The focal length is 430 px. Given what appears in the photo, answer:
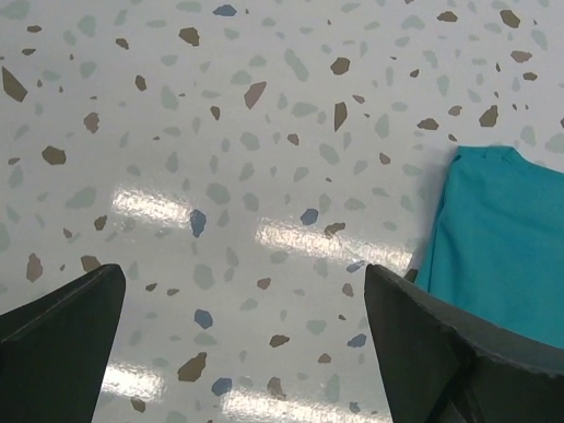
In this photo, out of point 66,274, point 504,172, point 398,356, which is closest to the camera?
point 398,356

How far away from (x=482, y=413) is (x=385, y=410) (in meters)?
0.286

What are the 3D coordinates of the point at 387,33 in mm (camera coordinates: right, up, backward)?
(94, 159, -378)

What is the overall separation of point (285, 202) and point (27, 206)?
0.649ft

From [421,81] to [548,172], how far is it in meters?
0.134

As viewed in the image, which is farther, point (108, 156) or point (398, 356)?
point (108, 156)

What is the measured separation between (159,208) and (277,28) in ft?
0.602

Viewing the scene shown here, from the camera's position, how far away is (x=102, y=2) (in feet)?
1.135

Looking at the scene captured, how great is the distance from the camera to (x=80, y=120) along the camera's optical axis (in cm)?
32.9

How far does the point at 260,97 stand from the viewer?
1.157 feet

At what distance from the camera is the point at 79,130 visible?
0.328 meters

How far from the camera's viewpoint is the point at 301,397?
32.2 centimetres

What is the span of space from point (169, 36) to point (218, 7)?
5.0 cm

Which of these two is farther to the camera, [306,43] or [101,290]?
[306,43]

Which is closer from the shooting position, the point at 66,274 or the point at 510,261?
the point at 66,274

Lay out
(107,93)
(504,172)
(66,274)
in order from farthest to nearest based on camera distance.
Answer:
(504,172)
(107,93)
(66,274)

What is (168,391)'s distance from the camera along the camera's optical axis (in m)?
0.309

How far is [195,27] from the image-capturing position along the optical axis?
0.354 meters

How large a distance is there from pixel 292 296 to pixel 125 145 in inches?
6.96

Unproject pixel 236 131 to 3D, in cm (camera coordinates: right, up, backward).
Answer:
(-3.7, 6.5, -34.6)

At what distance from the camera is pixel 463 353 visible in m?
0.080

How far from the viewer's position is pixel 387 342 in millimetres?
124

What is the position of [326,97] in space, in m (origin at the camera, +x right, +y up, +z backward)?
(0.037, 0.096, -0.361)
